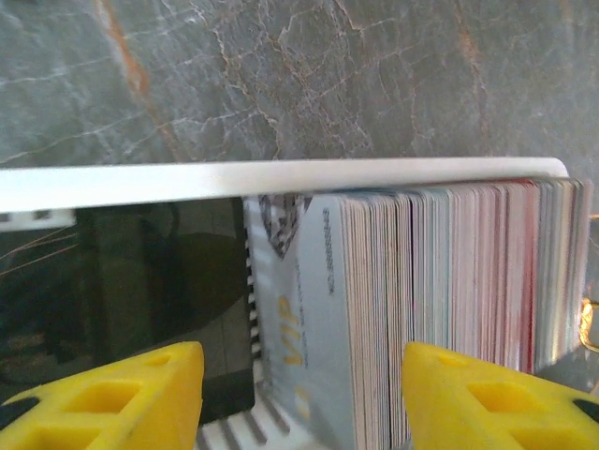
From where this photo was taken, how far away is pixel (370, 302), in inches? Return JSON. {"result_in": 4.1}
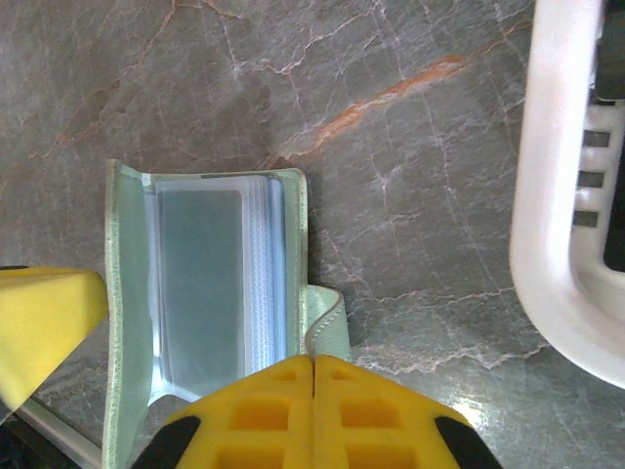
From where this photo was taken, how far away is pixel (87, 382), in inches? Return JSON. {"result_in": 9.4}
